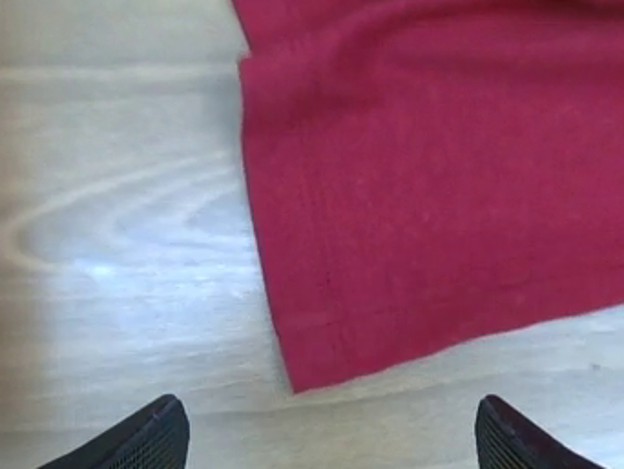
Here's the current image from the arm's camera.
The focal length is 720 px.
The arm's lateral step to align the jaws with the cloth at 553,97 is 0.072 m to the right.
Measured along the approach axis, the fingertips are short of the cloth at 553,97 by 0.128 m.
